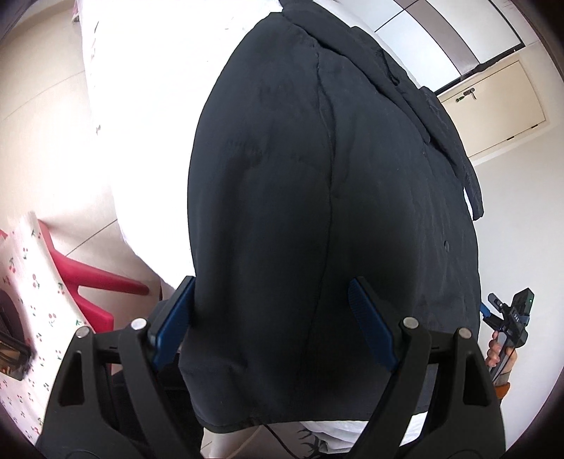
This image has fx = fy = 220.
<question>How far away does the spot at (319, 254) sit from the point where this was shot? (Unit: cm)</question>
<answer>10.9 centimeters</answer>
<question>Determine the distance from the spot at (319, 254) to the spot at (335, 327). (Unit: cm)</question>
<answer>4.1 centimeters</answer>
<question>The spot at (272, 140) is how far from the camera? (Unit: cm)</question>
<answer>11.1 centimeters</answer>
<question>Let me check the distance from the spot at (412, 272) to the spot at (412, 116). (Unit: cm)</question>
<answer>28.4 centimeters</answer>
<question>Assess if the spot at (263, 58) is at a larger distance from the camera than the spot at (412, 116).</question>
<answer>No</answer>
